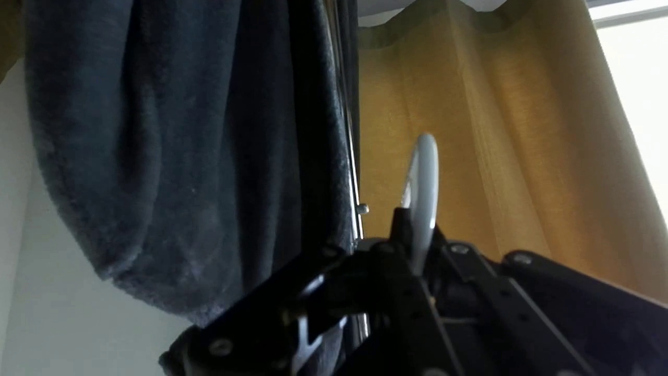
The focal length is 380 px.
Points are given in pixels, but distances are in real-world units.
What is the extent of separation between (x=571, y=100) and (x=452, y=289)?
968 millimetres

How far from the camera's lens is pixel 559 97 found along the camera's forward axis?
92.9 centimetres

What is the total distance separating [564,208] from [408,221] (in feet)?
2.82

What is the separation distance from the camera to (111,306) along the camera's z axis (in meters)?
1.06

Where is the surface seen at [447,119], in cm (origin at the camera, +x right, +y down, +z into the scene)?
(27.3, -17.2, 94.4)

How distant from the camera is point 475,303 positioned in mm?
100

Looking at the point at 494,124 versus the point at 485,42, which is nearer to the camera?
the point at 494,124

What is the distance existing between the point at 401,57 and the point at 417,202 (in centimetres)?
103.7

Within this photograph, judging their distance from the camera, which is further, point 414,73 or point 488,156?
point 414,73

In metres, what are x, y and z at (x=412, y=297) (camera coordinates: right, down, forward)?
(0.019, 0.027, 0.094)

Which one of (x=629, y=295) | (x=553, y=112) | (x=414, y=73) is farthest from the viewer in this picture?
(x=414, y=73)

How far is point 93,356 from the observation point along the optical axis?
1041 mm

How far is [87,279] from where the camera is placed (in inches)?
42.83

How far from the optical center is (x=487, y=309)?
0.303ft

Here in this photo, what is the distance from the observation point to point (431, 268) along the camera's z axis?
0.448 feet

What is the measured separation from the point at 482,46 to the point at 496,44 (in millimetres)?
41

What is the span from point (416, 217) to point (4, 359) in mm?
1398

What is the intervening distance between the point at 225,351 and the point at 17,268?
54.72 inches

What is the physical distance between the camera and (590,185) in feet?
2.75

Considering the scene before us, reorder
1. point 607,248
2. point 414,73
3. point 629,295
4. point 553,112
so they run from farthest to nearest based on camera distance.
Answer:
point 414,73
point 553,112
point 607,248
point 629,295

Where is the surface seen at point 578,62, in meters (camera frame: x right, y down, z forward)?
(0.564, -0.295, 0.894)

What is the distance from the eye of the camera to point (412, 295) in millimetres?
95

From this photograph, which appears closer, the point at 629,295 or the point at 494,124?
the point at 629,295
